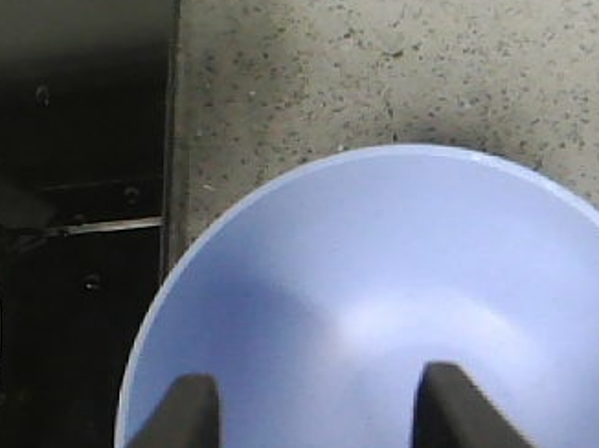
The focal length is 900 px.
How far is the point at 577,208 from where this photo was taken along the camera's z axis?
0.234 metres

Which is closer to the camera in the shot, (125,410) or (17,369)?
(125,410)

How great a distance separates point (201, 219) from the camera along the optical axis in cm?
34.4

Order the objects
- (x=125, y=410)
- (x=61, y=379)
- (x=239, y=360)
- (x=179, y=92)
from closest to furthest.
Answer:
1. (x=125, y=410)
2. (x=239, y=360)
3. (x=61, y=379)
4. (x=179, y=92)

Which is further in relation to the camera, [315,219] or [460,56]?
[460,56]

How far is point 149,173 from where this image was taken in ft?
1.145

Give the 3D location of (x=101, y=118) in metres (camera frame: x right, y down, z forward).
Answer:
(-0.079, -0.043, 0.363)

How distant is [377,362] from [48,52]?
7.69 inches

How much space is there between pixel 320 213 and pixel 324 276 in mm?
28

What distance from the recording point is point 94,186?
353 mm

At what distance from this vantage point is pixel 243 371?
0.923 feet

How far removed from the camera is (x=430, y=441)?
0.102 meters

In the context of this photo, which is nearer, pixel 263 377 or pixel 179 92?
pixel 263 377

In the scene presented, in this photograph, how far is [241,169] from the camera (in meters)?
0.346

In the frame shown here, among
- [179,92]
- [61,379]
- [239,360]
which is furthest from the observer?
[179,92]

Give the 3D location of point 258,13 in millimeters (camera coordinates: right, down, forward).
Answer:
(-17, -87, 369)

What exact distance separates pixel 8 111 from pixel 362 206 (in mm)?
181

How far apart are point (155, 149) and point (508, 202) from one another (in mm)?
154

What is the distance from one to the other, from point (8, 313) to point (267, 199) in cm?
13.8

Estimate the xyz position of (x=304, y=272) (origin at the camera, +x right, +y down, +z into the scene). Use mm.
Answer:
(1, 15, 283)

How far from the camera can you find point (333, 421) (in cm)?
29.6

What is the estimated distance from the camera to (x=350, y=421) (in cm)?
29.5

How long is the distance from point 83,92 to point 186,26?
0.051m
